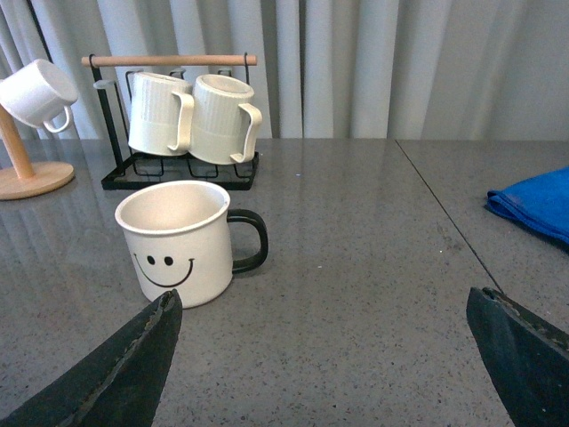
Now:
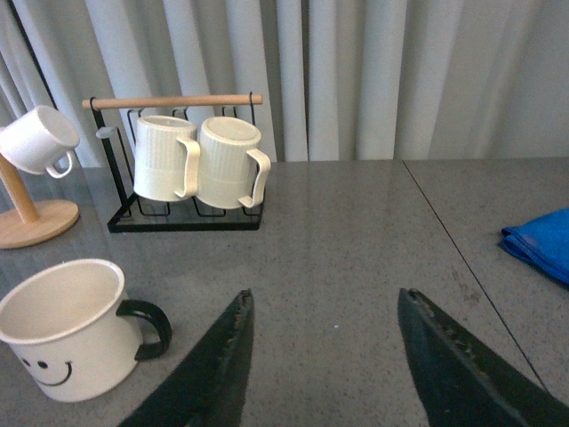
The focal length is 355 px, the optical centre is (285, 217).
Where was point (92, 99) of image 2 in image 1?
[91, 56]
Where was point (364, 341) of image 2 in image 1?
[346, 278]
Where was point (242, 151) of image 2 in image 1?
[234, 104]
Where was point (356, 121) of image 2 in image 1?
[351, 99]
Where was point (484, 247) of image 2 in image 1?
[470, 208]
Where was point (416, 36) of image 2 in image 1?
[410, 15]
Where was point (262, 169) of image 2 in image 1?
[254, 122]
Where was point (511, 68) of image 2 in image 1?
[503, 51]
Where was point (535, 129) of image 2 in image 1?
[526, 113]
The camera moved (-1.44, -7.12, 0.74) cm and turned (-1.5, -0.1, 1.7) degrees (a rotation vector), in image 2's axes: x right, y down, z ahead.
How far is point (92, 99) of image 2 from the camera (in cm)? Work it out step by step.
Same point in image 1: (91, 56)
Lens distortion: small
With the camera's turn undone = (91, 56) rotated by (1.5, 0.1, -1.7) degrees = (85, 51)
Disparity in y = 51 - 99 = -48 px
Pixels from centre = 51 - 217 = -166 px
Depth = (focal length × move down - pixels from centre × move ahead) / disparity = (355 × (-7.12) - (-166) × 0.74) / (-48) = (-2527.6 - (-122.84)) / (-48) = -2404.76 / (-48) = 50.1 cm
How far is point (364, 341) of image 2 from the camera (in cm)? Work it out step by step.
Same point in image 1: (346, 278)
Lens distortion: small
With the camera's turn undone = (346, 278) rotated by (1.5, 0.1, -1.7) degrees = (348, 267)
Disparity in y = 267 - 341 = -74 px
Pixels from centre = 267 - 217 = 50 px
Depth = (focal length × move down - pixels from centre × move ahead) / disparity = (355 × (-7.12) - 50 × 0.74) / (-74) = (-2527.6 - 37) / (-74) = -2564.6 / (-74) = 34.7 cm
